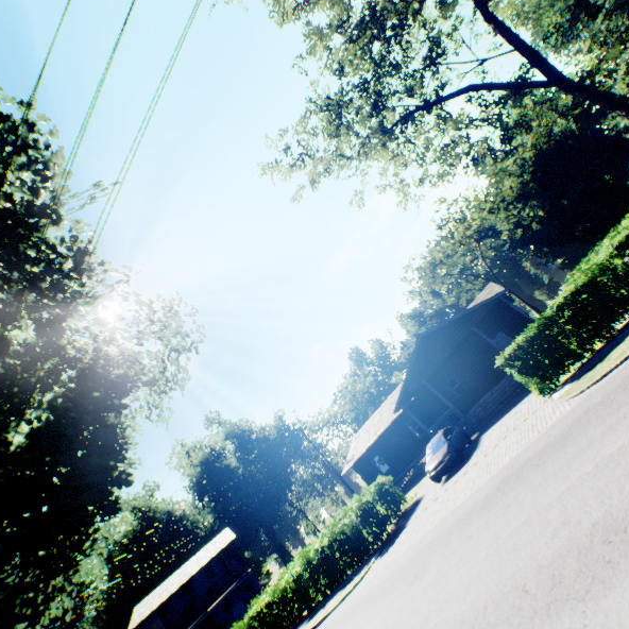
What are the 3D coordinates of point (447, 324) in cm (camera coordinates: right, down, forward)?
(911, 74, 2333)

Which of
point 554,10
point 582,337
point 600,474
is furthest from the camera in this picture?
point 554,10

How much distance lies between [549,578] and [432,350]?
1974 centimetres

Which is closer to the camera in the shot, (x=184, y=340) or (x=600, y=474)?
(x=600, y=474)

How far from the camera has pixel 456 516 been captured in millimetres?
10540

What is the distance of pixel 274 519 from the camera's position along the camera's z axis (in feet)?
239

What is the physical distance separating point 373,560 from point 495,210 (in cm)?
5192

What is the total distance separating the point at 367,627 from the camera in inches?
358

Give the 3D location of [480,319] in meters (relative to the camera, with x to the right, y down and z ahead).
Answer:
(11.21, 0.38, 23.08)

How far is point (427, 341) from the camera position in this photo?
24.0 m

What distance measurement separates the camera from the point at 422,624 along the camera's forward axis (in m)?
6.70

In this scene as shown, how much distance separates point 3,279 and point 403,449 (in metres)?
29.4

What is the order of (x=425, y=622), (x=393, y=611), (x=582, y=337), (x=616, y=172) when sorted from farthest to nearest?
(x=616, y=172), (x=582, y=337), (x=393, y=611), (x=425, y=622)

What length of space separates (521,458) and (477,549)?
3.65m

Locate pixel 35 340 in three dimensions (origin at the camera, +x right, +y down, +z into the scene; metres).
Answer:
(-7.94, 0.76, 9.55)

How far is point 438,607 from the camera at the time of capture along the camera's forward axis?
6732 millimetres

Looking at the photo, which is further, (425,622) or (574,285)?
(574,285)

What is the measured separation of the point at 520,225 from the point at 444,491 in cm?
5082

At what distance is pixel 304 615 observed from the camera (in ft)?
60.1

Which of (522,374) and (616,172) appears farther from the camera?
(616,172)

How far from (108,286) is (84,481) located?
20.9ft

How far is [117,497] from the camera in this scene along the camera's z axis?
523 inches

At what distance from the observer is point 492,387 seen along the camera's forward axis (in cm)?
2395
